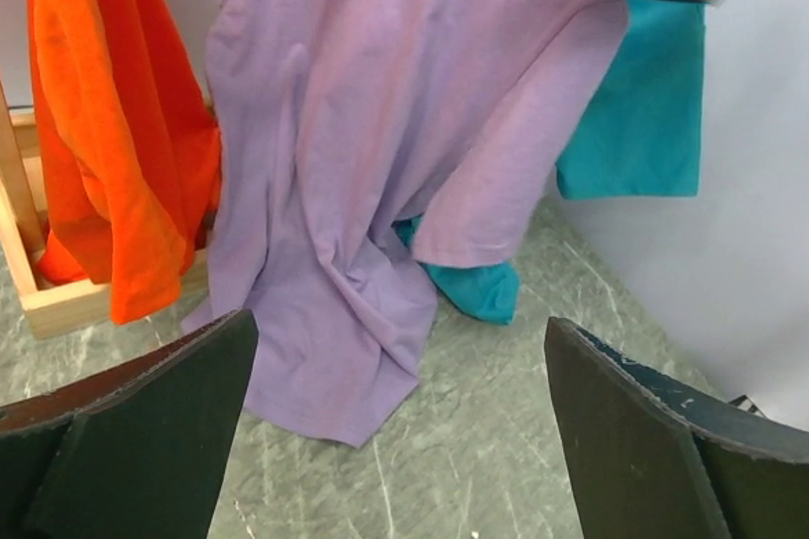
How far is the cloth seen at (401, 72) from where the fingertips are?
36.5 cm.
